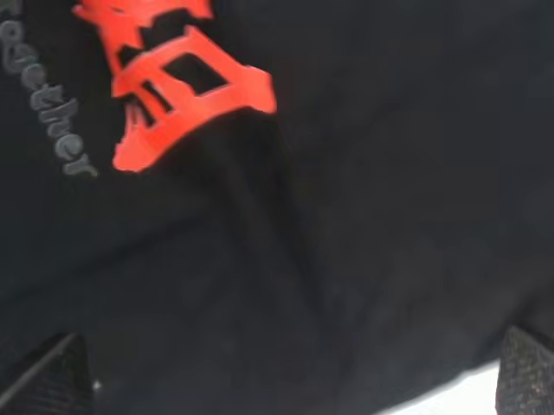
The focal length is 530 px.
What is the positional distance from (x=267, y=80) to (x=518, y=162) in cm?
8.5

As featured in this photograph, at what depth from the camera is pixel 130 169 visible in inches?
7.30

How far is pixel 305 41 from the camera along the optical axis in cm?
17.0

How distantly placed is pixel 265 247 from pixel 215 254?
0.018 meters

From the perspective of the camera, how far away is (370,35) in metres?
0.168

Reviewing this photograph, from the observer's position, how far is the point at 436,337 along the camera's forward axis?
0.183 meters

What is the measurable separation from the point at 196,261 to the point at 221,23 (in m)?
0.082

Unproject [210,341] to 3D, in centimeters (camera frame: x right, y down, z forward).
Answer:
(-2.5, 4.9, 19.5)

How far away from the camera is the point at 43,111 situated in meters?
0.185

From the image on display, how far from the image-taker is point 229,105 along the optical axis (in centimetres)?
17.6

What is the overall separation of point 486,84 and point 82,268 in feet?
0.502

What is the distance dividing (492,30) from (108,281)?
15.5cm

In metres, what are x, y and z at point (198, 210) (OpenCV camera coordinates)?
(-0.028, 0.000, 0.185)

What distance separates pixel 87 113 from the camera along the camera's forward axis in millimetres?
183

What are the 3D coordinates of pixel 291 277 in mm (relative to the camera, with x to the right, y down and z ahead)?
(4, 24, 186)

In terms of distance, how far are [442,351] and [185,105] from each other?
0.122 meters

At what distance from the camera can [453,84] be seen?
0.168 m

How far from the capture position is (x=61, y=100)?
183 mm
